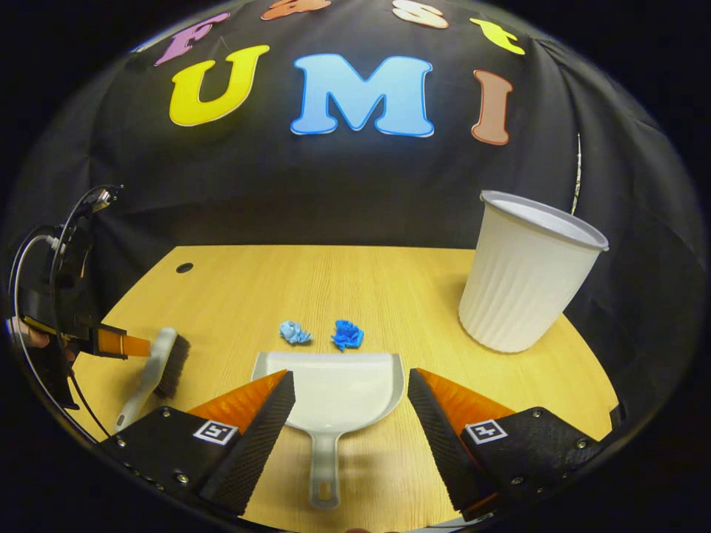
What's the distance to the spot at x=506, y=165 from the camera position? -> 47.0 cm
depth from camera for the spot at x=385, y=402 -> 22.3 cm
I want to know how far the spot at x=164, y=307 is from the camera. -> 33.4 cm
Would you say the spot at x=410, y=421 sits under 30 cm away from the camera? (yes/no) -> yes
